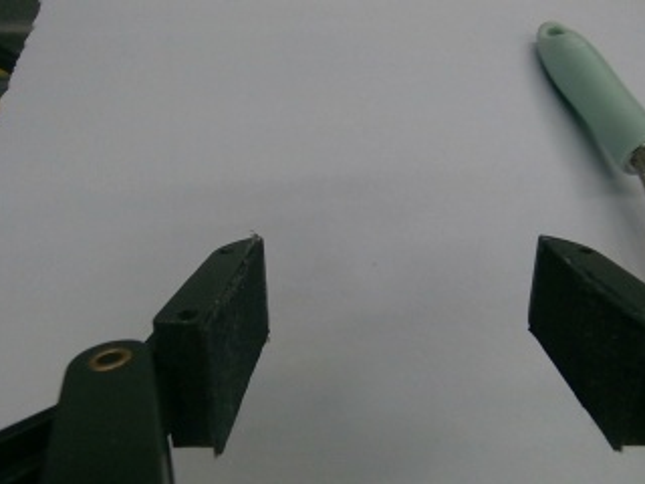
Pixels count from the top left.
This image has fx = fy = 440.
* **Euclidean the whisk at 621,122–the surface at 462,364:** 134mm
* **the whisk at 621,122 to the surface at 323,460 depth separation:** 61mm
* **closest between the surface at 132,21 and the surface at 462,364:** the surface at 462,364
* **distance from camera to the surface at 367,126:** 207mm
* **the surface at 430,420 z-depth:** 130mm
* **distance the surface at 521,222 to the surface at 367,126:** 83mm
